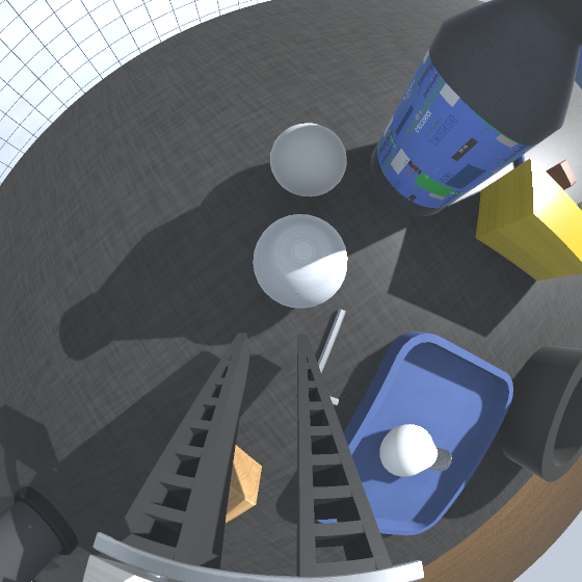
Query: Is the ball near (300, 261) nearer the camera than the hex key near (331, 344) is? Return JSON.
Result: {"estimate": true}
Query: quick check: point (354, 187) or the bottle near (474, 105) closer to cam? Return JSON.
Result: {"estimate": "bottle near (474, 105)"}
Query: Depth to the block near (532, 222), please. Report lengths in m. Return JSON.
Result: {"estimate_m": 0.096}
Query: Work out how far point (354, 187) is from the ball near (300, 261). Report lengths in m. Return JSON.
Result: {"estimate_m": 0.077}
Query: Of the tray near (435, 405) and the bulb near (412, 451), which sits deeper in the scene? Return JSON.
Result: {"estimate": "tray"}
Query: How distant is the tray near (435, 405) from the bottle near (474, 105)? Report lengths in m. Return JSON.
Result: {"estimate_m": 0.155}
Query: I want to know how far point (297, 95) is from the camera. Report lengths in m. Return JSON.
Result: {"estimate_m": 0.150}
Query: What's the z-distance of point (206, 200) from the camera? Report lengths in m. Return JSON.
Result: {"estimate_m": 0.143}
